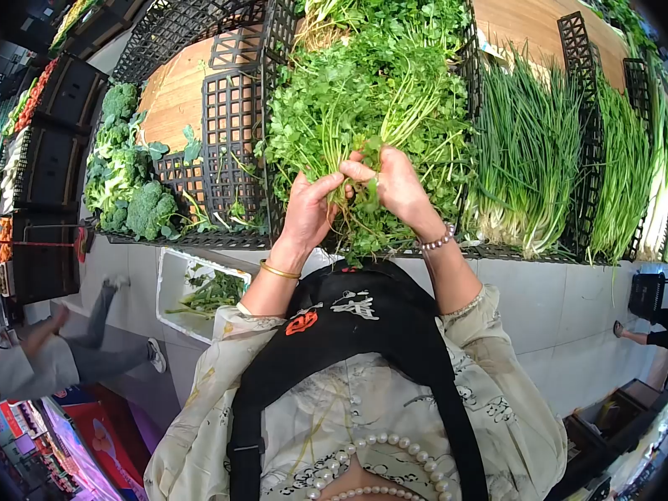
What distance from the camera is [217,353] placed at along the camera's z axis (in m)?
0.307

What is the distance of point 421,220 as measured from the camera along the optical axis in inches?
11.17

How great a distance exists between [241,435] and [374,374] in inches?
5.14

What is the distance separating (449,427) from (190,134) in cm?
69.1

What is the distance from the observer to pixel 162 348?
4.620ft

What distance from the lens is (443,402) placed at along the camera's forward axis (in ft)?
0.579

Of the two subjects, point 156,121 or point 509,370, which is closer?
point 509,370

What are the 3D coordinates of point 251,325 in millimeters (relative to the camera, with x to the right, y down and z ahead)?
(-113, 103, 330)

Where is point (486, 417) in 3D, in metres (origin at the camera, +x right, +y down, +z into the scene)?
(0.129, 0.140, 0.154)

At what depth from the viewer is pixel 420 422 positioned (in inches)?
6.51

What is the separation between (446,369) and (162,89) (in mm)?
791

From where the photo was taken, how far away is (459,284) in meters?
0.306

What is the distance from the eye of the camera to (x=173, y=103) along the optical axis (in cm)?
46.5

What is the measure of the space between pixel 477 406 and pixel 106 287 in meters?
1.895

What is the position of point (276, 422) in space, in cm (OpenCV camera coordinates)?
(-4.6, 13.8, 16.9)

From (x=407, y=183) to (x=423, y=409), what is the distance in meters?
0.233

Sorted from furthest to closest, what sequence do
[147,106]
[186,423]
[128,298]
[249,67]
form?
[128,298] → [147,106] → [249,67] → [186,423]

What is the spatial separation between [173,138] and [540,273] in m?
1.886

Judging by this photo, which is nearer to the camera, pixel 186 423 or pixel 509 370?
pixel 186 423

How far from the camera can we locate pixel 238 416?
174mm

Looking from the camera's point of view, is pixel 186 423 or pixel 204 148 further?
pixel 204 148

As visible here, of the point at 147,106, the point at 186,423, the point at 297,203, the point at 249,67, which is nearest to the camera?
the point at 186,423

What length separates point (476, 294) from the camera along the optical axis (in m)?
0.308
